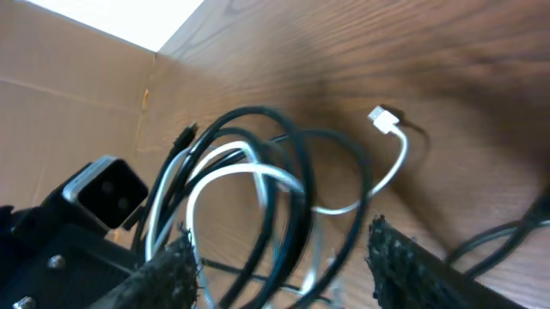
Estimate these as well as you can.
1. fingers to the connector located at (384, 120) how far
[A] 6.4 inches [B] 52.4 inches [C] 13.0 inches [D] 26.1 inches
A
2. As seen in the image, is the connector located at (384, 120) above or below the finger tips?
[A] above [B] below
A
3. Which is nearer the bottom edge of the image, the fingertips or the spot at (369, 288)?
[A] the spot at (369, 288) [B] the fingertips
A
